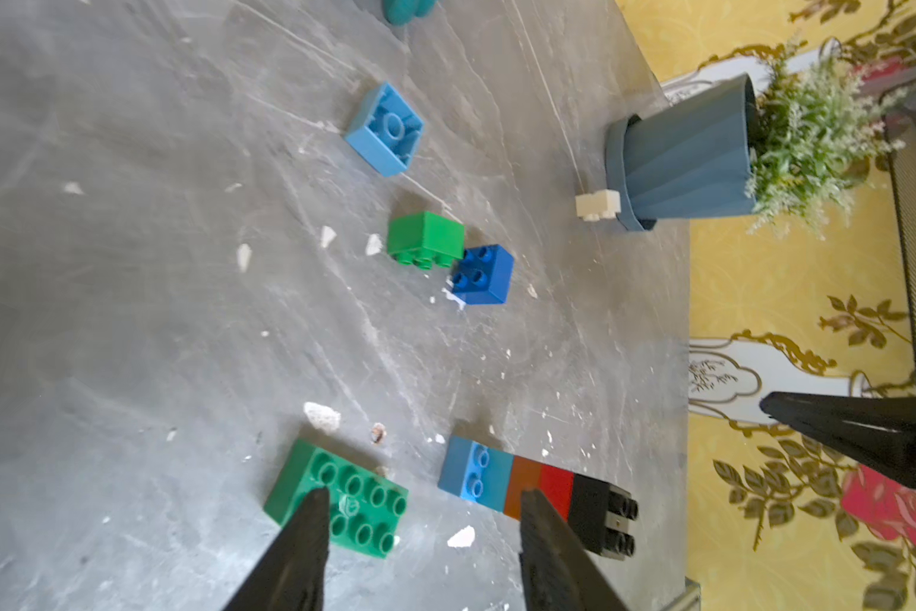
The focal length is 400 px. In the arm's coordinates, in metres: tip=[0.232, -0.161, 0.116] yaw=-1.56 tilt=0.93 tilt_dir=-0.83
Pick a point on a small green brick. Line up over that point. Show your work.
Small green brick: at (426, 239)
Where the gripper would land: (244, 430)
Error right in the picture: about 0.078 m
Error up in the picture: about 0.084 m
Picture right, in the arm's axes = (cos(yaw), sin(yaw)) = (cos(-1.56), sin(-1.56)) = (0.011, -1.000)
Picture up, in the arm's axes = (-sin(yaw), cos(yaw)) = (1.000, 0.011)
Move = error right * picture right + error up * picture up = 0.078 * (0.011, -1.000) + 0.084 * (1.000, 0.011) = (0.085, -0.077) m
Goal = tip + move = (0.232, -0.161) + (0.085, -0.077) = (0.317, -0.238) m
Distance to move = sqrt(0.085^2 + (-0.077)^2) = 0.115 m
Already lined up (within 0.02 m)? 0.115 >= 0.02, so no
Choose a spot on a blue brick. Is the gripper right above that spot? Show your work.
Blue brick: at (387, 129)
Where the gripper would land: (244, 430)
Error right in the picture: about 0.066 m
Error up in the picture: about 0.141 m
Picture right, in the arm's axes = (cos(yaw), sin(yaw)) = (cos(-1.56), sin(-1.56)) = (0.011, -1.000)
Picture up, in the arm's axes = (-sin(yaw), cos(yaw)) = (1.000, 0.011)
Move = error right * picture right + error up * picture up = 0.066 * (0.011, -1.000) + 0.141 * (1.000, 0.011) = (0.142, -0.064) m
Goal = tip + move = (0.232, -0.161) + (0.142, -0.064) = (0.374, -0.225) m
Distance to move = sqrt(0.142^2 + (-0.064)^2) = 0.156 m
Lined up (within 0.02 m)? 0.156 >= 0.02, so no
